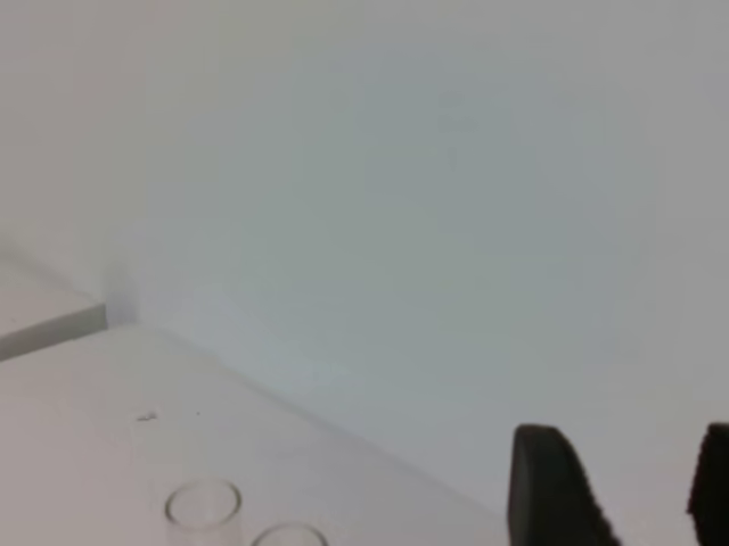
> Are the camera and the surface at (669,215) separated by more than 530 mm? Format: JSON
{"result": false}
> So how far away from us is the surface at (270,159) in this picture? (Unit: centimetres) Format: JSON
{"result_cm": 45.9}
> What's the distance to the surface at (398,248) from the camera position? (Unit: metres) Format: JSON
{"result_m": 0.412}
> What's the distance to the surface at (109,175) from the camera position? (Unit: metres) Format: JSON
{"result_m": 0.580}
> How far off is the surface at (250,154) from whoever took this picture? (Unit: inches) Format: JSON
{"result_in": 18.5}
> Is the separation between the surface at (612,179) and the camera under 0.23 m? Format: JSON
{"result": false}
